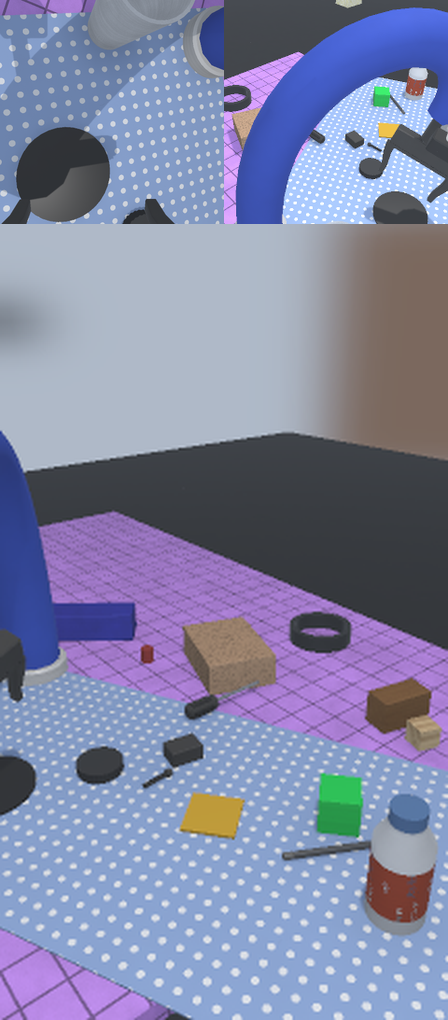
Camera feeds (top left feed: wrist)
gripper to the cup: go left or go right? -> For the cup, it's right.
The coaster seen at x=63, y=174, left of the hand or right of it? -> Hmm, left.
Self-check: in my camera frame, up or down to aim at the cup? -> It's up.
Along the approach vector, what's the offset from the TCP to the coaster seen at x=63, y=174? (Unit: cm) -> 6.5 centimeters ahead.
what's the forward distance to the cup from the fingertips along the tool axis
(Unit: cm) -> Roughly 3.9 centimeters ahead of the tips.
